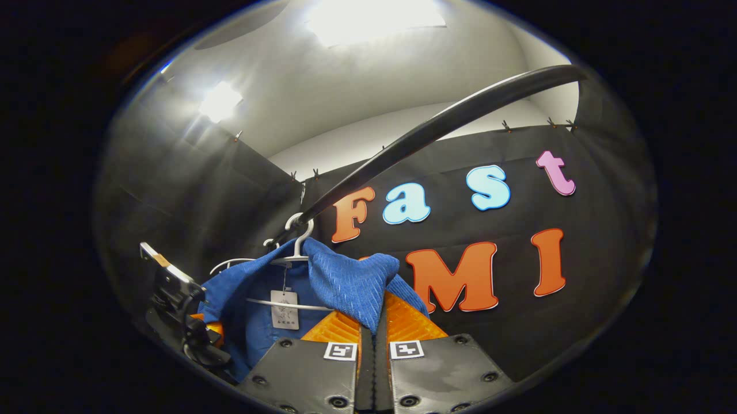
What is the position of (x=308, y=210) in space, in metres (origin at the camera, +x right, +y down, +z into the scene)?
(-0.098, -0.001, 0.279)

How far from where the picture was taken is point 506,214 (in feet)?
1.94

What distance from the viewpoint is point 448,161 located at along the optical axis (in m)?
0.85

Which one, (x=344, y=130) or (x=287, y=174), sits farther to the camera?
(x=344, y=130)

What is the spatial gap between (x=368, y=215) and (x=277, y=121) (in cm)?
183.5

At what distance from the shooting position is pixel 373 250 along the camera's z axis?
87.8 centimetres

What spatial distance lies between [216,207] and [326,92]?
1542 mm

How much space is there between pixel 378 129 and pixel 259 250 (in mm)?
1553

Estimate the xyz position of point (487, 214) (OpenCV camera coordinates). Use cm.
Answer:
(47.5, 1.5, 64.0)

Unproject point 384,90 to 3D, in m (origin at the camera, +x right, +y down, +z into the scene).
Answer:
(0.138, -1.350, 1.441)

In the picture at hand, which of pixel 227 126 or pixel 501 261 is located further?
pixel 227 126

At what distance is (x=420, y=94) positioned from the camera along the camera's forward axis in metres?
1.46

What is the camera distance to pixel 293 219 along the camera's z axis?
34.5 centimetres

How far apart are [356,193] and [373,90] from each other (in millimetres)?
1281

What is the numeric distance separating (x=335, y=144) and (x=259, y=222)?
1.25 metres

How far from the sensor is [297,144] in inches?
87.65

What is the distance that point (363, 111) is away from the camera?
172.6 cm

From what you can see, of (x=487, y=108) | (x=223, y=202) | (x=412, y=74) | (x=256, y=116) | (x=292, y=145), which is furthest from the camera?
(x=292, y=145)

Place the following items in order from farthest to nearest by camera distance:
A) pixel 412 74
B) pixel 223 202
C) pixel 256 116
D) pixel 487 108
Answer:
1. pixel 256 116
2. pixel 412 74
3. pixel 223 202
4. pixel 487 108

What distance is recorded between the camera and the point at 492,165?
0.70 meters

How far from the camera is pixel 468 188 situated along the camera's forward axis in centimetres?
73.3

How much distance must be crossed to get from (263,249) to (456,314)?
1.11 meters
